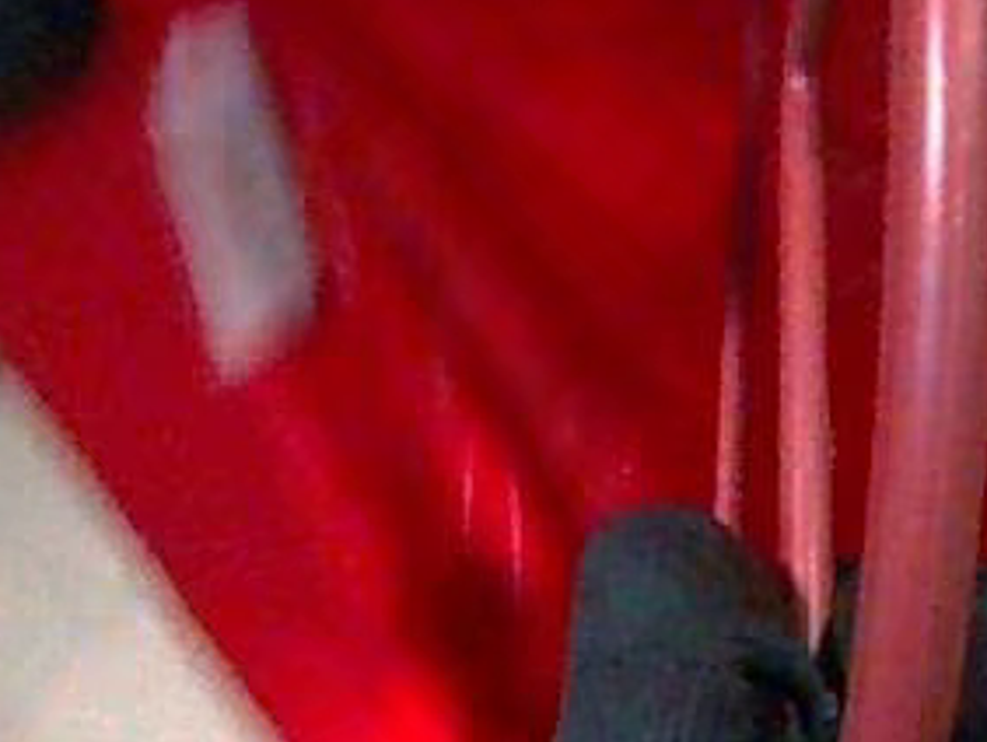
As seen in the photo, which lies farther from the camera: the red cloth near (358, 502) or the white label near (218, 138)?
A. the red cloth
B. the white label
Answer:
A
